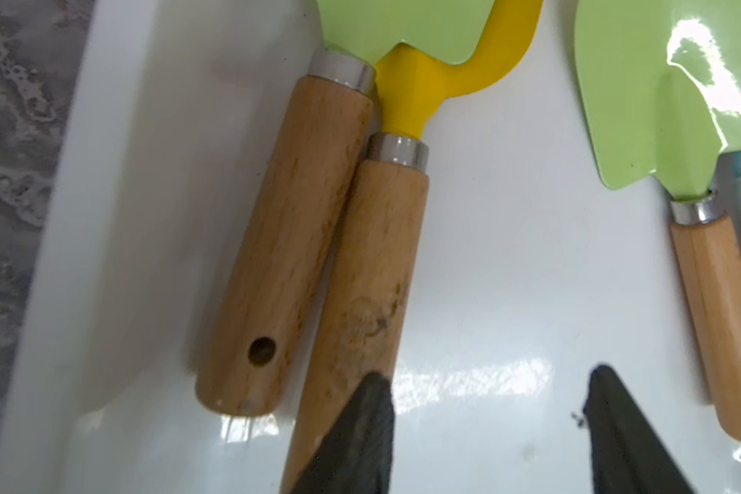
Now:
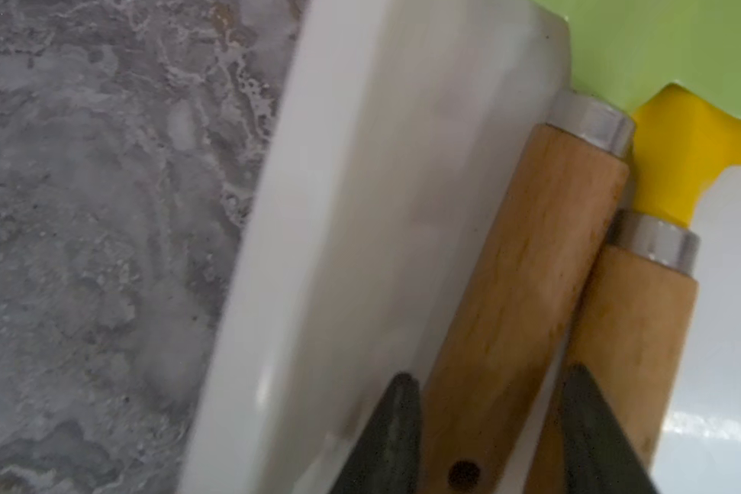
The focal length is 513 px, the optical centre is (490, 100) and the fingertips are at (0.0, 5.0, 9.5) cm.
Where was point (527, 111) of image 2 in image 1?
[292, 70]
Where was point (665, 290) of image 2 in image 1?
[403, 181]
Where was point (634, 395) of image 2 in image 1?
[385, 256]
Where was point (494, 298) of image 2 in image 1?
[274, 208]
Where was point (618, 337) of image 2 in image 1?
[371, 219]
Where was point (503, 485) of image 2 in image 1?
[296, 356]
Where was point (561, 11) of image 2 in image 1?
out of view
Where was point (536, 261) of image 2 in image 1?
[305, 173]
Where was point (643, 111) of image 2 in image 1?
[382, 63]
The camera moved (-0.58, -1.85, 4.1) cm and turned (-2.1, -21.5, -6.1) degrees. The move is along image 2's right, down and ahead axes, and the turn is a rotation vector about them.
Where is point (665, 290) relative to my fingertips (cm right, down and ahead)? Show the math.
In image 1: (403, 181)
Lens distortion: small
With the camera's turn undone = (403, 181) rotated by (2.1, 21.5, 6.1) degrees = (590, 163)
Disparity in y = 163 - 290 = -127 px
Pixels from centre = 163 - 100 = 63 px
Depth = (focal length * move down - pixels from centre * move ahead) / disparity = (513 * (-1.85) - 63 * 4.1) / (-127) = (-949.05 - 258.3) / (-127) = -1207.35 / (-127) = 9.5 cm
Right of the camera ~ 3.3 cm
Down from the camera ~ 3.3 cm
Offset = (right, down, depth) - fingertips = (3.3, 3.3, 9.5) - (0.0, 5.0, 9.5) = (3.3, -1.7, 0.0) cm
Between the fingers? maybe
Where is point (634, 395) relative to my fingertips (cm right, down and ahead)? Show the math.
In image 1: (385, 256)
Lens distortion: small
With the camera's turn undone = (385, 256) rotated by (2.1, 21.5, 6.1) degrees = (565, 232)
Disparity in y = 232 - 395 = -163 px
Pixels from centre = 232 - 100 = 132 px
Depth = (focal length * move down - pixels from centre * move ahead) / disparity = (513 * (-1.85) - 132 * 4.1) / (-163) = (-949.05 - 541.2) / (-163) = -1490.25 / (-163) = 9.1 cm
Right of the camera ~ 2.6 cm
Down from the camera ~ 4.9 cm
Offset = (right, down, depth) - fingertips = (2.6, 4.9, 9.1) - (0.0, 5.0, 9.5) = (2.6, -0.1, -0.4) cm
Between the fingers? maybe
